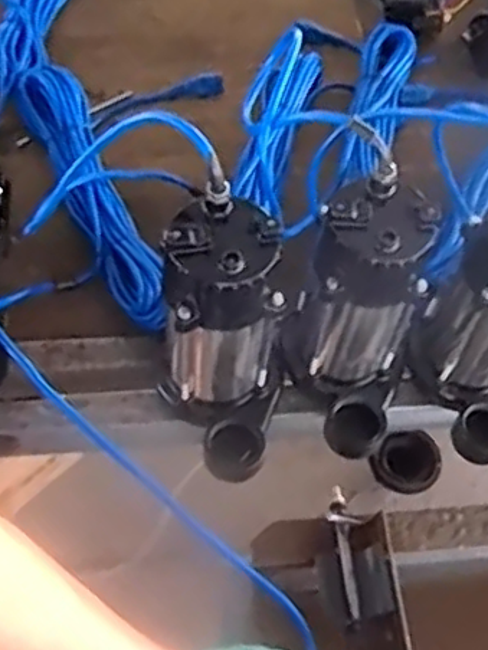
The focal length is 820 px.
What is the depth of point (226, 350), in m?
0.648
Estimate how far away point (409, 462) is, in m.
1.600
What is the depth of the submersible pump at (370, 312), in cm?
71.2
